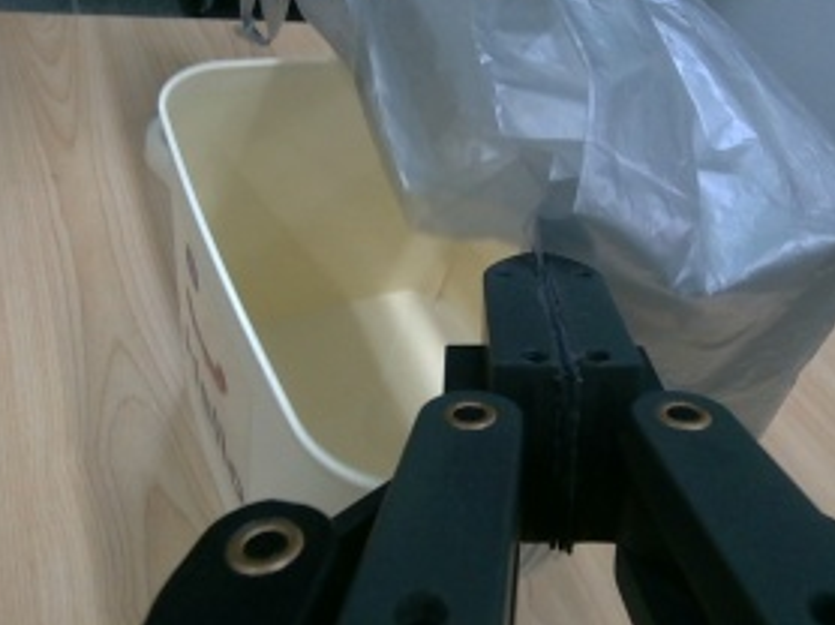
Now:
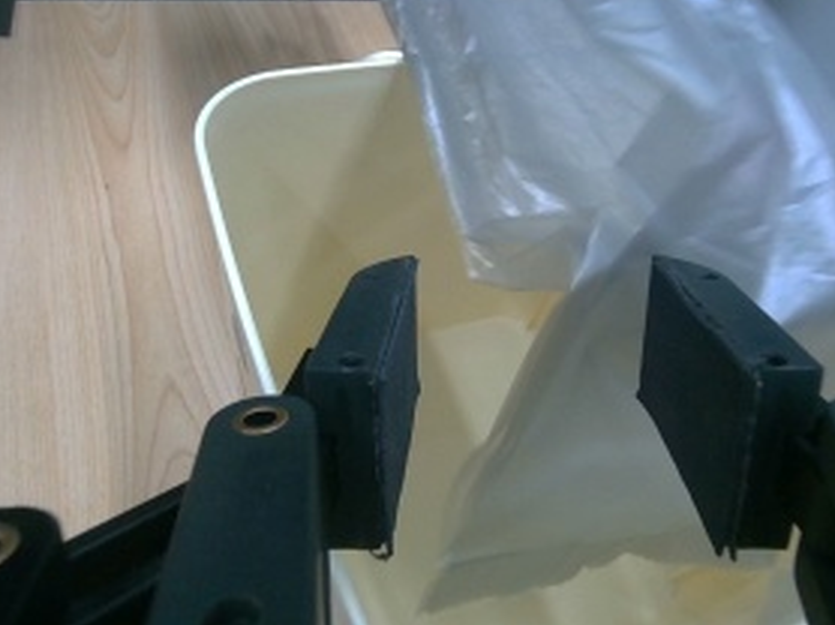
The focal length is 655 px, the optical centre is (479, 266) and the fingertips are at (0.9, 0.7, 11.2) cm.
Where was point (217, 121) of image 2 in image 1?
[176, 99]
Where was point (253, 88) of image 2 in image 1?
[204, 75]
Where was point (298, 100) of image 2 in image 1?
[240, 87]
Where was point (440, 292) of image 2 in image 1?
[360, 265]
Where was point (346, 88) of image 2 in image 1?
[282, 79]
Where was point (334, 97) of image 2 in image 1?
[271, 87]
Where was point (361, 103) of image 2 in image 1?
[295, 93]
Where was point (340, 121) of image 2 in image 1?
[276, 106]
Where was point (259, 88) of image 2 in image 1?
[209, 75]
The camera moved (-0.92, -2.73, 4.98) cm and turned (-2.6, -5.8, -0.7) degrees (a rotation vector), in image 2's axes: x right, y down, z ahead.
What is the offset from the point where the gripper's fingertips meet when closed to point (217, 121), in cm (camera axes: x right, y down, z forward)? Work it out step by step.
Same point in image 1: (176, 99)
Lens distortion: small
With the camera's turn undone = (176, 99) rotated by (2.6, 5.8, 0.7) degrees = (252, 71)
Shift in y = 71 - 121 = -50 px
Pixels from centre = 71 - 266 = -195 px
Depth = (focal length × move down - pixels from centre × move ahead) / shift = (655 × (-2.73) - (-195) × 4.98) / (-50) = (-1788.15 - (-971.1)) / (-50) = -817.05 / (-50) = 16.3 cm
Right of the camera = (x - centre x) × depth / focal length = (217 - 479) × 16.3 / 655 = -6.5 cm
Down from the camera = (y - centre y) × depth / focal length = (121 - 266) × 16.3 / 655 = -3.6 cm
From the fingertips = (right, down, depth) - fingertips = (-6.5, -3.6, 16.3) - (0.9, 0.7, 11.2) = (-7.4, -4.3, 5.1) cm
Would the fingertips close on that exact spot? no
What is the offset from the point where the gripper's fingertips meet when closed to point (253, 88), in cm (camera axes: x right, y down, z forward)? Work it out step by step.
Same point in image 1: (204, 75)
Lens distortion: small
With the camera's turn undone = (204, 75) rotated by (2.6, 5.8, 0.7) degrees = (278, 47)
Shift in y = 47 - 88 = -41 px
Pixels from centre = 47 - 266 = -219 px
Depth = (focal length × move down - pixels from centre × move ahead) / shift = (655 × (-2.73) - (-219) × 4.98) / (-41) = (-1788.15 - (-1090.62)) / (-41) = -697.53 / (-41) = 17.0 cm
Right of the camera = (x - centre x) × depth / focal length = (253 - 479) × 17.0 / 655 = -5.9 cm
Down from the camera = (y - centre y) × depth / focal length = (88 - 266) × 17.0 / 655 = -4.6 cm
From the fingertips = (right, down, depth) - fingertips = (-5.9, -4.6, 17.0) - (0.9, 0.7, 11.2) = (-6.8, -5.3, 5.8) cm
Would the fingertips close on that exact spot? no
